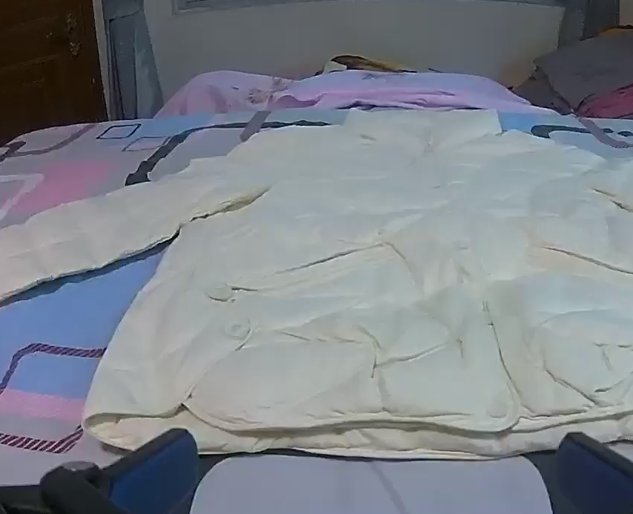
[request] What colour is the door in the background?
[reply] Brown
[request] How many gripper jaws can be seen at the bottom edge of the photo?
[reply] Two
[request] How far is the bed at <23, 335> from where the picture was taken? Round it.
[reply] 45 cm, roughly.
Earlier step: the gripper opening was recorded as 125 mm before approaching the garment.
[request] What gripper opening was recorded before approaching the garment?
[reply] 125 mm
[request] How much distance separates the camera from the spot at pixel <161, 346>? Round it.
[reply] It's about 42 cm away.
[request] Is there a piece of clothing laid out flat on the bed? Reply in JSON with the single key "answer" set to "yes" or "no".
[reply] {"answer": "yes"}
